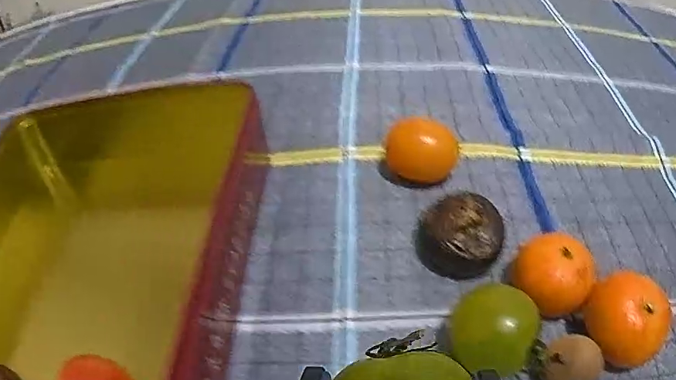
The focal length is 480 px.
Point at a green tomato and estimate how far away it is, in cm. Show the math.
Location: (493, 325)
Edge pixels: (448, 323), (538, 334)
Apparent size = sqrt((538 - 448)^2 + (334 - 323)^2) = 91 px
True size: about 3.4 cm
Distance = focal length * true size / apparent size = 480 * 3.4 / 91 = 17.9 cm
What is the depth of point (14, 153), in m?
0.223
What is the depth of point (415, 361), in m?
0.102
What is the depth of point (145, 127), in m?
0.250
